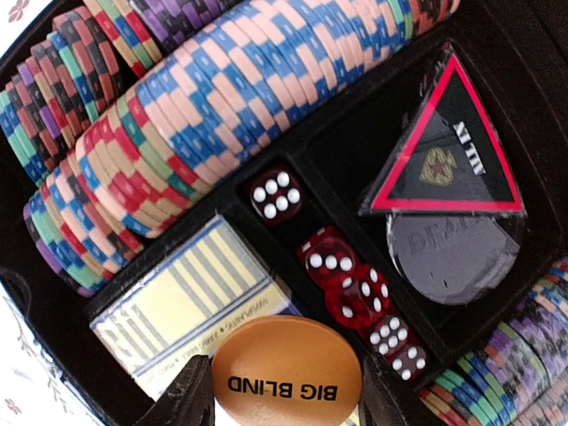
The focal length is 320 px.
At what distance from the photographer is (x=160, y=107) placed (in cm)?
7.0

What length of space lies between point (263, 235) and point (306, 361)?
0.135ft

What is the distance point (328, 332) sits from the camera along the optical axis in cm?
9.1

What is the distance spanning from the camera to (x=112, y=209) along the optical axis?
7.4 centimetres

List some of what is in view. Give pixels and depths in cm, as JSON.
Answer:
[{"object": "red-edged triangle", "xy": [446, 143], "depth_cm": 9.2}, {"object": "dark disc", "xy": [455, 255], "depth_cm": 10.6}, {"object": "striped card box", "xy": [183, 307], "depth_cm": 9.4}, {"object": "orange button", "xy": [286, 378], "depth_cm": 9.0}]

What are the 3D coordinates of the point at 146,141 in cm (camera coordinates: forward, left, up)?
(7.1, 3.3, 1.7)

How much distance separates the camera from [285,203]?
0.10 metres

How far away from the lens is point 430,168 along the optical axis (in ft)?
0.30

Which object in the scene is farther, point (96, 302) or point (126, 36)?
point (96, 302)

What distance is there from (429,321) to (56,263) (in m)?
0.12

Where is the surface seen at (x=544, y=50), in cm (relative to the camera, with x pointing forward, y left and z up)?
(7.3, -8.8, 5.4)

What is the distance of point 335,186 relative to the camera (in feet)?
0.33

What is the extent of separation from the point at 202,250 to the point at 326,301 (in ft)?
0.14

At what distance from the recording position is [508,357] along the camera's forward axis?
0.287 ft

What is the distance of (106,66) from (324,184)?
7.6 cm

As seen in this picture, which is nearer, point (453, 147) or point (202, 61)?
point (202, 61)

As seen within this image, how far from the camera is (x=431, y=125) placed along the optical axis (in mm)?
91
